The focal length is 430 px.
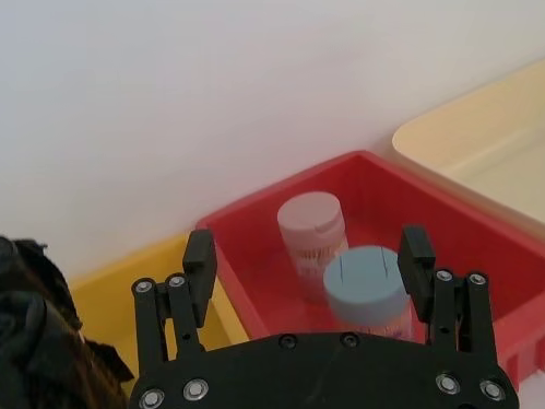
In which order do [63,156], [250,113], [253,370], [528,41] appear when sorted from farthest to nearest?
1. [528,41]
2. [250,113]
3. [63,156]
4. [253,370]

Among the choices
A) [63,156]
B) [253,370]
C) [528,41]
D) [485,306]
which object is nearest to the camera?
[253,370]

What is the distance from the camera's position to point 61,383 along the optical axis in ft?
0.56

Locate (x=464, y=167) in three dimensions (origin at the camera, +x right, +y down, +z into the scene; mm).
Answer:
(221, -42, 481)

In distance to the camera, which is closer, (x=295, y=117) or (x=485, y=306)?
(x=485, y=306)

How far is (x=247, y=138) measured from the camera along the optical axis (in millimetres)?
387

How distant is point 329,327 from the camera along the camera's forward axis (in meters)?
0.34

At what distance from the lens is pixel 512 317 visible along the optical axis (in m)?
0.22

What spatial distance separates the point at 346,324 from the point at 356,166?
0.698 ft

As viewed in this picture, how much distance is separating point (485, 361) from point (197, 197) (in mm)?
309

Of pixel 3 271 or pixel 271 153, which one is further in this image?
pixel 271 153

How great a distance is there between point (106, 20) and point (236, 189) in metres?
0.17

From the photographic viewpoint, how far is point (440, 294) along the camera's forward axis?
14.0 centimetres

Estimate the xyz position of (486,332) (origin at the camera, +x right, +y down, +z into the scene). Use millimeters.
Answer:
(65, 39, 127)

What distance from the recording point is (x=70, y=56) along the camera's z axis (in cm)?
30.9

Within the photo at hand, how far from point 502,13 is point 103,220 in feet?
1.53

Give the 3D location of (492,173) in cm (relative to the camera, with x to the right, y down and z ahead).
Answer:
(25.2, -3.6, 48.0)

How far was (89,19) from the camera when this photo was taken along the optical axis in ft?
1.01

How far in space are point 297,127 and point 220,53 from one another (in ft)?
0.32

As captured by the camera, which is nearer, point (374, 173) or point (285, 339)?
point (285, 339)

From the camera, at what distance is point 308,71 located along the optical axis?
389 mm

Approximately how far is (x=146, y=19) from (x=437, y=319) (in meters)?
0.29

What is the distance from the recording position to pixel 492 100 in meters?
0.48
